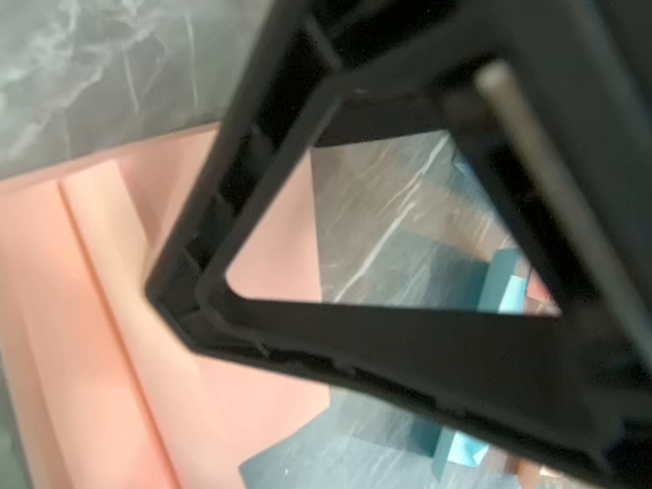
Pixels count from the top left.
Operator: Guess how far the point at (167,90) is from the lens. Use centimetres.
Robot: 11.9 centimetres
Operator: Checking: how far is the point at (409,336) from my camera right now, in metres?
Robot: 0.074 metres
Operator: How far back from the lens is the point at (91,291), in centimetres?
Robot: 10.7 centimetres
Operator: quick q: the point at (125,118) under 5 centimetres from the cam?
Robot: no
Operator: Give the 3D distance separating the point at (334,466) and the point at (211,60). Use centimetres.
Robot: 12.1 centimetres
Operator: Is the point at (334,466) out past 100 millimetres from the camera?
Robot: yes
